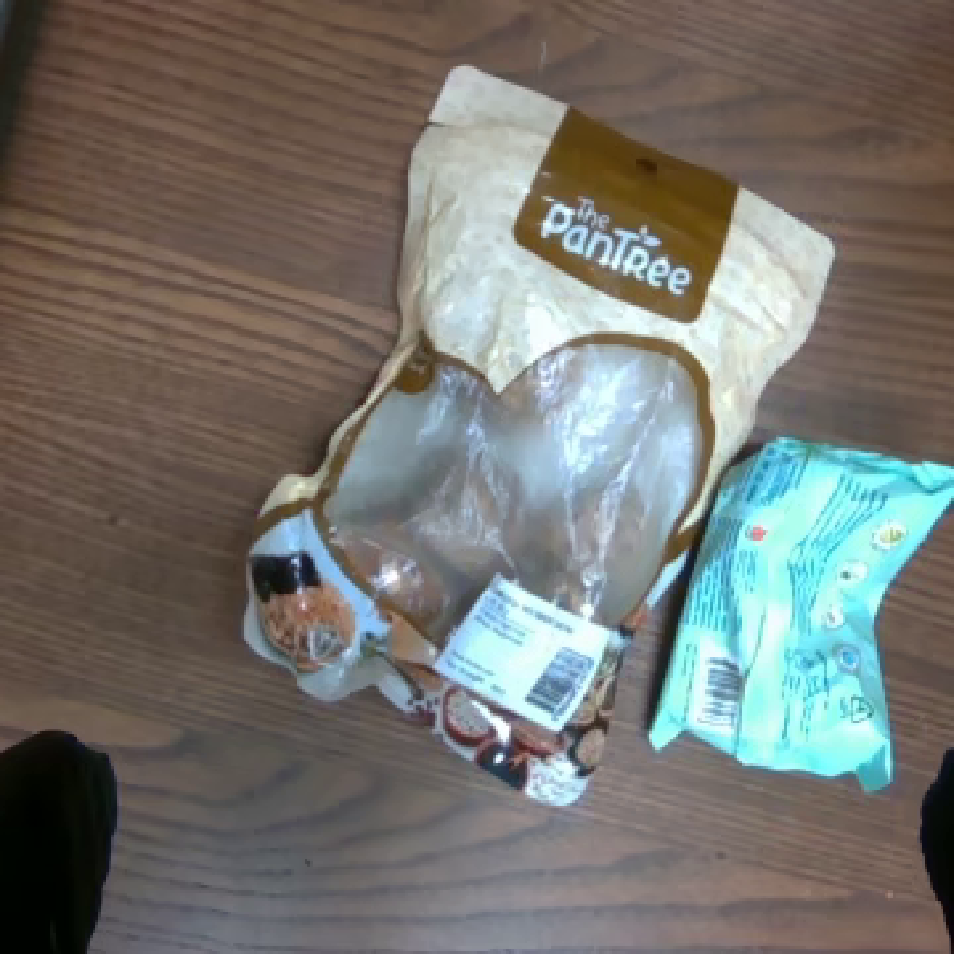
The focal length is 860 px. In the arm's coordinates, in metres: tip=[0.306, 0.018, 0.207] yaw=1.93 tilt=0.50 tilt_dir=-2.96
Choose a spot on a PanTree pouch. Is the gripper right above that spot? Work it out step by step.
PanTree pouch: at (465, 555)
Spot straight below the gripper: (453, 605)
Gap right in the picture ≈ 0.004 m
Gap up in the picture ≈ 0.016 m
Picture right, in the arm's axes = (cos(yaw), sin(yaw)) = (cos(1.93), sin(1.93)) = (-0.352, 0.936)
Picture up, in the arm's axes = (-sin(yaw), cos(yaw)) = (-0.936, -0.352)
Move = gap right × picture right + gap up × picture up = 0.004 × (-0.352, 0.936) + 0.016 × (-0.936, -0.352) = (-0.016, -0.002) m
New position = tip + move = (0.306, 0.018) + (-0.016, -0.002) = (0.290, 0.016) m
Length of the move = √((-0.016)² + (-0.002)²) = 0.016 m
Lined up (within 0.02 m)? 0.016 < 0.02, so yes
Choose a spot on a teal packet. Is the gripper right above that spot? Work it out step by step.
Teal packet: at (830, 512)
Spot straight below the gripper: (453, 605)
Gap right in the picture ≈ 0.126 m
Gap up in the picture ≈ 0.031 m
Picture right, in the arm's axes = (cos(yaw), sin(yaw)) = (cos(1.93), sin(1.93)) = (-0.352, 0.936)
Picture up, in the arm's axes = (-sin(yaw), cos(yaw)) = (-0.936, -0.352)
Move = gap right × picture right + gap up × picture up = 0.126 × (-0.352, 0.936) + 0.031 × (-0.936, -0.352) = (-0.073, 0.107) m
New position = tip + move = (0.306, 0.018) + (-0.073, 0.107) = (0.233, 0.125) m
Length of the move = √((-0.073)² + 0.107²) = 0.130 m
Lined up (within 0.02 m)? 0.130 ≥ 0.02, so no
